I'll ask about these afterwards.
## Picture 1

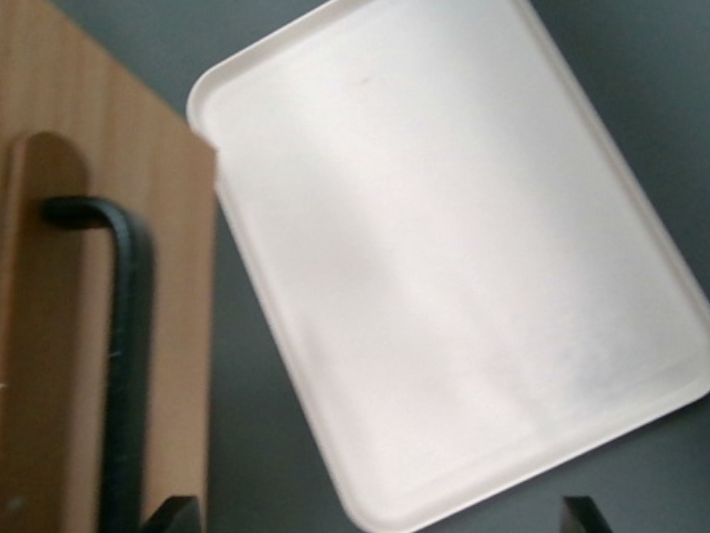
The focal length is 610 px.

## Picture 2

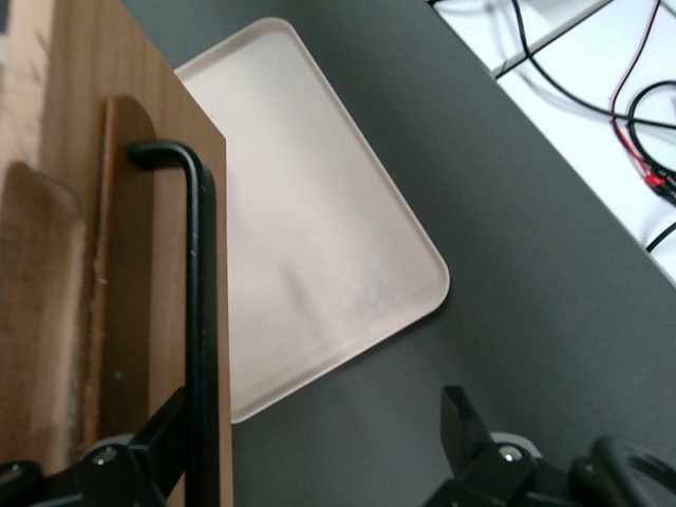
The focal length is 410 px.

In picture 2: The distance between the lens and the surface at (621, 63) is 42 centimetres.
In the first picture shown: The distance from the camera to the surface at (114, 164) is 25 centimetres.
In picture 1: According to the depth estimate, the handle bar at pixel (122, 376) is 19 centimetres from the camera.
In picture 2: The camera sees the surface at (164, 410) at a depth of 12 centimetres.
